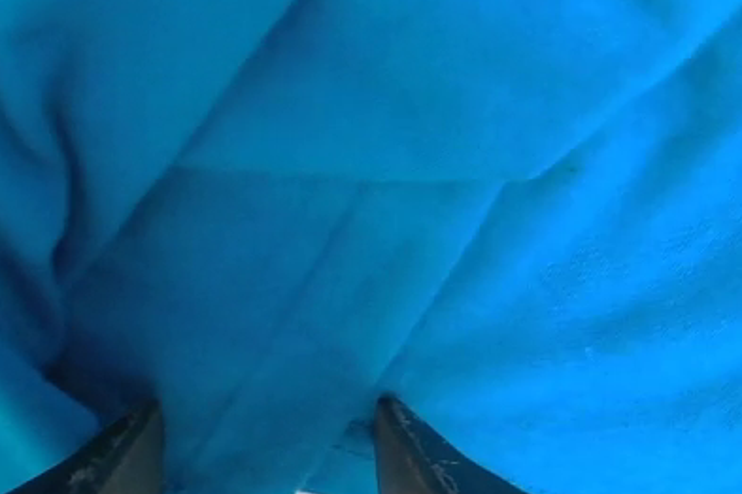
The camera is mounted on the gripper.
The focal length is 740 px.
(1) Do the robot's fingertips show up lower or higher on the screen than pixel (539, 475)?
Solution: Higher
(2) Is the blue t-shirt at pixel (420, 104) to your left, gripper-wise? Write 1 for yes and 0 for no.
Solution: 0
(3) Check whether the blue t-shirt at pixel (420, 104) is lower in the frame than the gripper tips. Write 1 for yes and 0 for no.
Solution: 0
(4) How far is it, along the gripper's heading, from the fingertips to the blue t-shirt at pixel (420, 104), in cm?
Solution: About 1.3 cm
